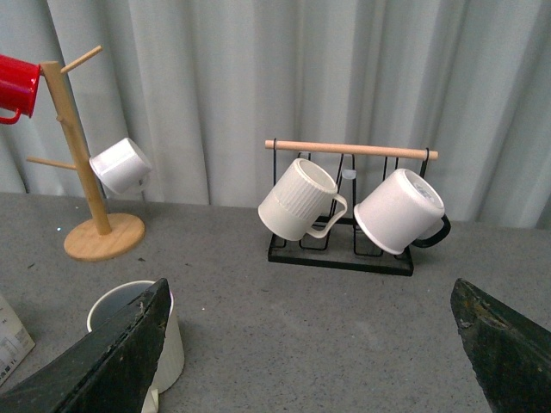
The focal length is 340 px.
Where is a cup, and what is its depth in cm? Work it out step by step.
Position in the image: (305, 191)
Edge pixels: (279, 236), (329, 174)
Span in pixels = √((329 − 279)² + (236 − 174)²) = 80 px
Real span ≈ 11.5 cm
Distance from the camera = focal length × real span ÷ span in pixels = 340 × 11.5 ÷ 80 = 48.9 cm
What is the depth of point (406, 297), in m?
0.48
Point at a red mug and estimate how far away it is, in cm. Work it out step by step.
Position in the image: (20, 77)
Edge pixels: (20, 60), (20, 115)
Span in pixels = 115 − 60 = 55 px
Real span ≈ 6.7 cm
Distance from the camera = focal length × real span ÷ span in pixels = 340 × 6.7 ÷ 55 = 41.4 cm
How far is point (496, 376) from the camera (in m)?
0.08
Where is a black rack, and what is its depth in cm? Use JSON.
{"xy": [345, 249], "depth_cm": 56.7}
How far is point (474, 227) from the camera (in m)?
0.63
